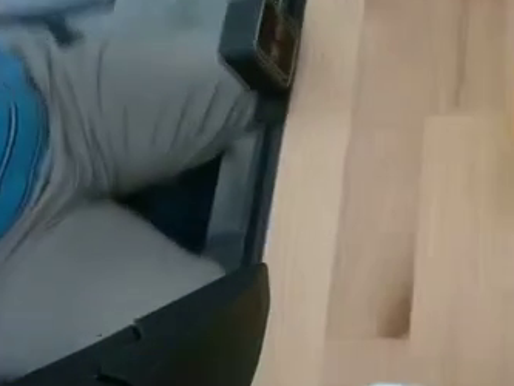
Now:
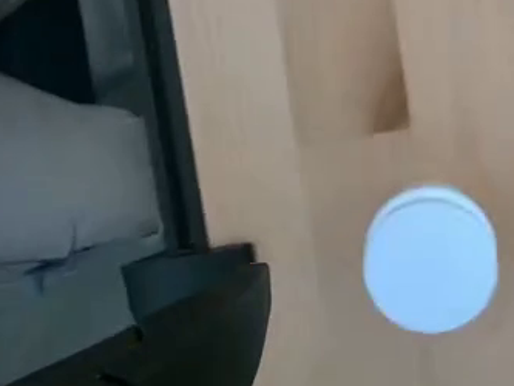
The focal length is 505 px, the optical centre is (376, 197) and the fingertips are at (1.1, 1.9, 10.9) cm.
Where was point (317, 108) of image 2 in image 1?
[344, 308]
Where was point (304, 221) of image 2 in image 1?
out of view
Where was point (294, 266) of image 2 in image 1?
out of view
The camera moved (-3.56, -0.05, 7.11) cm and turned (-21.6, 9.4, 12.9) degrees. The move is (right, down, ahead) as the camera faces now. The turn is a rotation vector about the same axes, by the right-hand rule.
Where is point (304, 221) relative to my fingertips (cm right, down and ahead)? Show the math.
In image 1: out of view, so can't triangulate
Depth ≈ 20.5 cm
Right of the camera = (x - centre x) × depth / focal length = (304 - 376) × 20.5 / 505 = -2.9 cm
Down from the camera = (y - centre y) × depth / focal length = (221 - 197) × 20.5 / 505 = 1.0 cm
Offset = (right, down, depth) - fingertips = (-2.9, 1.0, 20.5) - (1.1, 1.9, 10.9) = (-4.0, -0.9, 9.6) cm
Between the fingers? no
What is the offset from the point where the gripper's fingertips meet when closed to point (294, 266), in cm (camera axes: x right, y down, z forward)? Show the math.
In image 1: out of view, so can't triangulate
Depth ≈ 20.7 cm
Right of the camera = (x - centre x) × depth / focal length = (294 - 376) × 20.7 / 505 = -3.4 cm
Down from the camera = (y - centre y) × depth / focal length = (266 - 197) × 20.7 / 505 = 2.8 cm
Offset = (right, down, depth) - fingertips = (-3.4, 2.8, 20.7) - (1.1, 1.9, 10.9) = (-4.5, 0.9, 9.8) cm
Between the fingers? no
